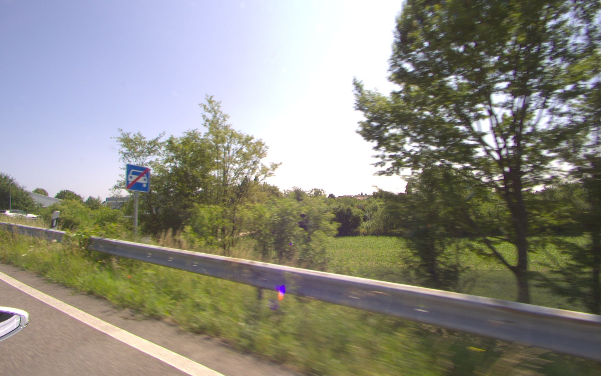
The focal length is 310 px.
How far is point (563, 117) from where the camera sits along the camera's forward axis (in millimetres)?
6279

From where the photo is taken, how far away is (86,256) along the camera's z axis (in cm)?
697

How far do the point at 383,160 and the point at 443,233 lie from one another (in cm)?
282

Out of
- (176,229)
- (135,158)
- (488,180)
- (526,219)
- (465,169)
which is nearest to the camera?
(526,219)

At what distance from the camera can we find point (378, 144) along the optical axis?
9.59m

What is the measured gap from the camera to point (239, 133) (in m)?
13.2

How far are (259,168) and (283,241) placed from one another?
14.8 feet

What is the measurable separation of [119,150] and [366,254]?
27491mm

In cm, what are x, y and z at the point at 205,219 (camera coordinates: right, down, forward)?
(-321, 82, 1033)

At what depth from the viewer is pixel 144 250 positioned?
18.2 feet

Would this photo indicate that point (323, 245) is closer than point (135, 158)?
Yes

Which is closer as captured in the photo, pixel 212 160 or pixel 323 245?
pixel 323 245

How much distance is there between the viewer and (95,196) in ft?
191

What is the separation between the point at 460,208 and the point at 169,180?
1117 centimetres

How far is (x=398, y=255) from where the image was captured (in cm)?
3231

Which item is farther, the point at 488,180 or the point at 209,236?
the point at 209,236

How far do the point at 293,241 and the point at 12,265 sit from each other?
6.79 meters

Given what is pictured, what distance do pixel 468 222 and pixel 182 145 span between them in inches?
452

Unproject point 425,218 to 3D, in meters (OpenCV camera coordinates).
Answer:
(3.04, 0.59, 7.47)

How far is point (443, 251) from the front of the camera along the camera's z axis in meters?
6.80

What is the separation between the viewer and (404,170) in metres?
9.51

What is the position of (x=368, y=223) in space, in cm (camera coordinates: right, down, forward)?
(1164, 492, 5294)

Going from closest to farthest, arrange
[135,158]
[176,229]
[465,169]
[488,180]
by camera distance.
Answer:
[488,180]
[465,169]
[176,229]
[135,158]
